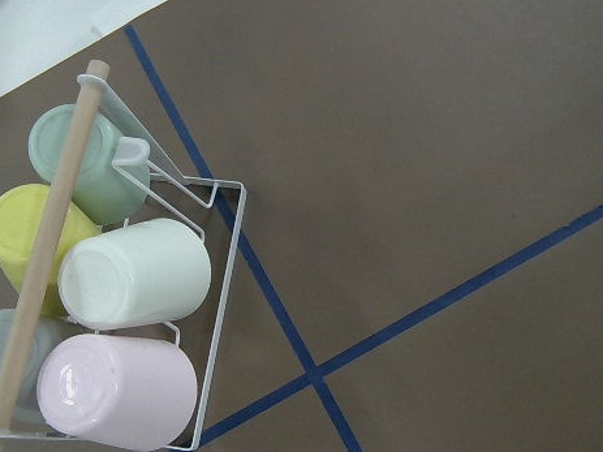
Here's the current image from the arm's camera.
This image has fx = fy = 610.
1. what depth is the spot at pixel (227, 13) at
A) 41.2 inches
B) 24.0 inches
B
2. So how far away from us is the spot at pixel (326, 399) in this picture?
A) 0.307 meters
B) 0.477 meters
B
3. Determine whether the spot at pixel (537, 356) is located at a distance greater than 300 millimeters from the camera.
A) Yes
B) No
A
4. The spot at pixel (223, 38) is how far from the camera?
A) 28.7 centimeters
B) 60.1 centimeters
B
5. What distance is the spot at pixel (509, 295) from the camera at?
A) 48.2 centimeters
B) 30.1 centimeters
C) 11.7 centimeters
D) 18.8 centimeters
A
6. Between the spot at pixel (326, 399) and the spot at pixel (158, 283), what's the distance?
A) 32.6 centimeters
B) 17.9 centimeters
B
